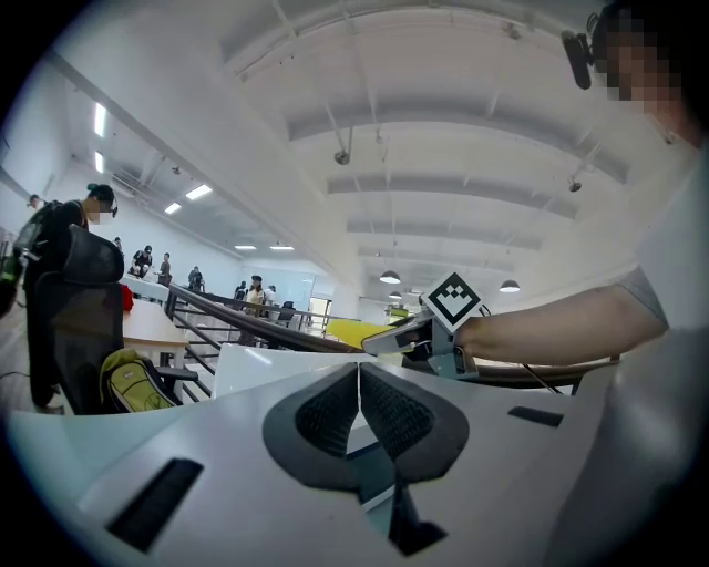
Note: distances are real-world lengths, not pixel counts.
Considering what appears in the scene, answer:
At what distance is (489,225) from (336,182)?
145.63 inches

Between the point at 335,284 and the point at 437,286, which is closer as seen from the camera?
the point at 437,286

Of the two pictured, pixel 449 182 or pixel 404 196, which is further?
pixel 404 196

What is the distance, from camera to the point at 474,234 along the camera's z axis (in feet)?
12.124

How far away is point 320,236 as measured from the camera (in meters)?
3.585

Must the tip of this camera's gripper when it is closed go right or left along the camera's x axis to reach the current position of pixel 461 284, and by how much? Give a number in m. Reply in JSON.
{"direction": "right", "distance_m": 0.147}

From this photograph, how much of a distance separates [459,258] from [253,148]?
5.624m

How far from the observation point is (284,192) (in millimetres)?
2312

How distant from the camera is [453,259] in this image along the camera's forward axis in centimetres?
481.0

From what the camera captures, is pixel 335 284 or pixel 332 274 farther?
pixel 335 284

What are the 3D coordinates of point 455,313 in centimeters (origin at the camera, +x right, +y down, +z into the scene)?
(14.4, 4.3, 21.6)

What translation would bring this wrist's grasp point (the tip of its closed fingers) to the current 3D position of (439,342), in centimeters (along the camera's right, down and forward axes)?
(11.5, 3.3, 11.3)

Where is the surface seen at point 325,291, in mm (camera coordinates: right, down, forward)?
(-964, 264, 5319)

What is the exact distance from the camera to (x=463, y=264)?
4.671 metres

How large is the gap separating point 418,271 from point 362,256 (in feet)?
6.717

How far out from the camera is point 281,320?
3.259m

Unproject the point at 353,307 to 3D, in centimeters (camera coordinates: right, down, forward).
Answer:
(-3.9, 81.1, 565.9)

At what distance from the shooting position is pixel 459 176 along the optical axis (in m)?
2.431

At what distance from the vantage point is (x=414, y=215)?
377.1cm

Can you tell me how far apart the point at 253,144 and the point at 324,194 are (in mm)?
1852

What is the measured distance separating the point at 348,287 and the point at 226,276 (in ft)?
15.281

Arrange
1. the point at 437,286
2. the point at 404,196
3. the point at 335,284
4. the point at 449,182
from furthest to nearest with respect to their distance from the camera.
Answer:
the point at 335,284 > the point at 404,196 > the point at 449,182 > the point at 437,286

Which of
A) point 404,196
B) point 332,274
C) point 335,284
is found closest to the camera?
point 404,196

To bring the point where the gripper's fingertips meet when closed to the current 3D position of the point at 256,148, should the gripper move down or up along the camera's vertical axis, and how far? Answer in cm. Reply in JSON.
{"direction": "up", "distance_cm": 179.2}

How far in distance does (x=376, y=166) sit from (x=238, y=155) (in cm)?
223.0

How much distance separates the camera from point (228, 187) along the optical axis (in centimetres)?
145.0

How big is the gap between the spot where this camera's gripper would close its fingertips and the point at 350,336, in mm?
178
